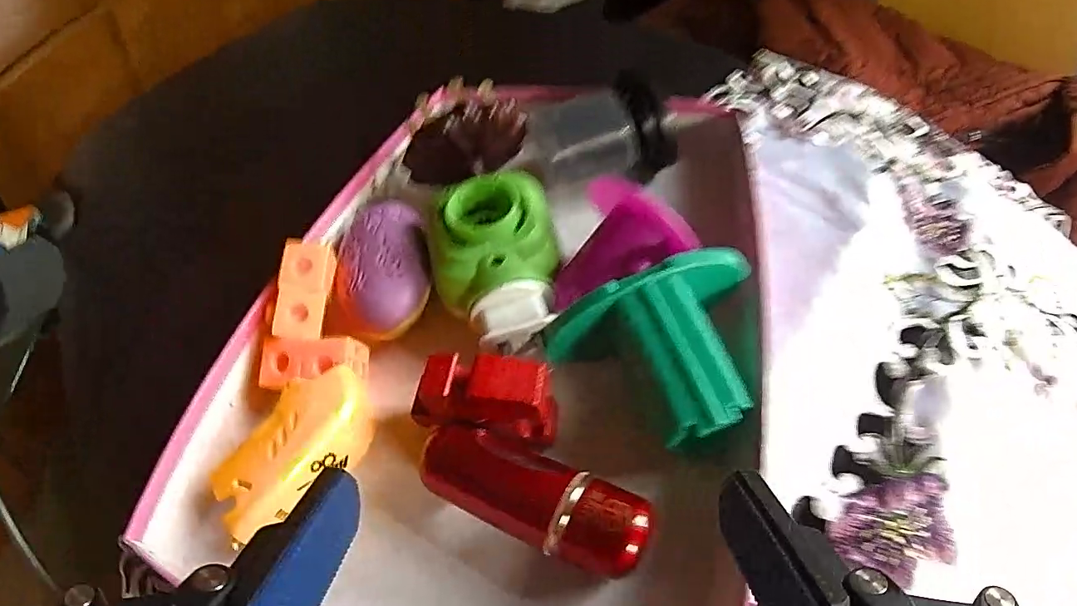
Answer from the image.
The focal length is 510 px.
**Question:** Is the red cylinder under 4 centimetres across? Return a boolean.
**Answer:** True

**Question:** Moving the cloth at (802, 25) so it sits at the red plastic block at (285, 359): farther from the camera, or closer to the camera?
**Answer:** Closer.

**Question:** In the image, to move the red plastic block at (285, 359) to the cloth at (802, 25), is the direction down or up?
**Answer:** Up.

**Question:** Going from the red cylinder at (567, 513) to the cloth at (802, 25), what are the camera-frame left/right, up/down and forward/back distances? Give it in cm.
**Answer:** Right: 32.9 centimetres / up: 43.9 centimetres / forward: 37.4 centimetres.

**Question:** Left or right: which way does the cloth at (802, 25) travel to reach the red plastic block at (285, 359) in this shot?
**Answer:** Left.

